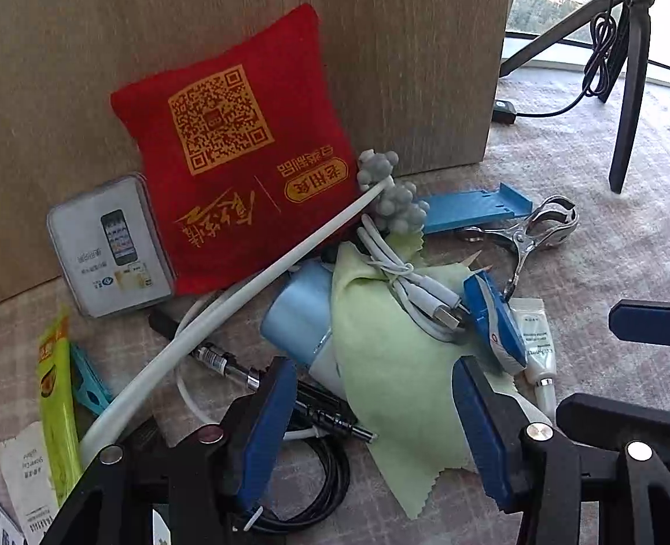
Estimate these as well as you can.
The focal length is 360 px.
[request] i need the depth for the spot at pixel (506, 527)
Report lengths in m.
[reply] 0.12 m
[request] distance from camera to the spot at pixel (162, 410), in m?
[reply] 0.16 m
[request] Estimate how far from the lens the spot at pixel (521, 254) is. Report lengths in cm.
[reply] 18 cm
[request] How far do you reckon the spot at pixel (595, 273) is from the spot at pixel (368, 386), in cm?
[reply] 17 cm
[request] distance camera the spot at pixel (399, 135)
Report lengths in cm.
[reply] 20 cm
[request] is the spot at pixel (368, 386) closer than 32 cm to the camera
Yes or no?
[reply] yes
